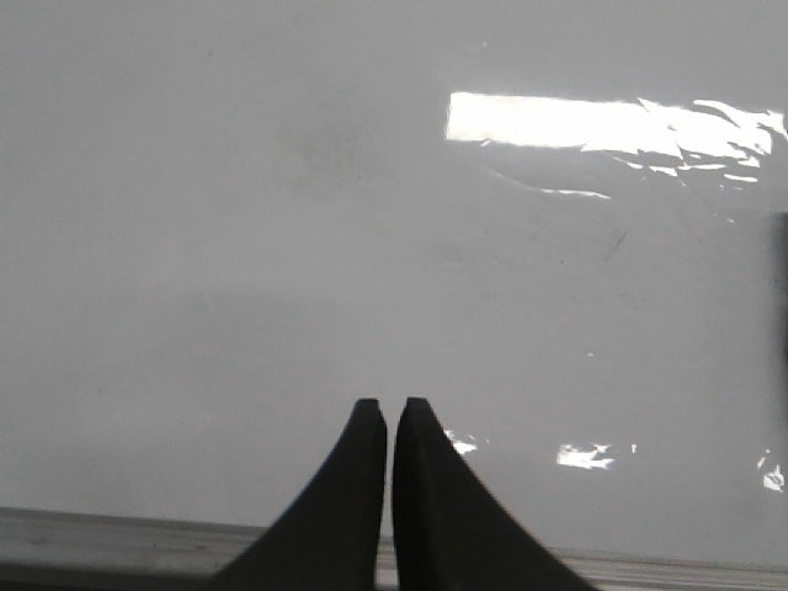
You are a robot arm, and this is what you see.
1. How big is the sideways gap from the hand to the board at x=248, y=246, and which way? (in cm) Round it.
6 centimeters left.
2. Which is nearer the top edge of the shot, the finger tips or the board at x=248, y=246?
The board at x=248, y=246.
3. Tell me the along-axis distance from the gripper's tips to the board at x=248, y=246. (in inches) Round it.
6 inches.
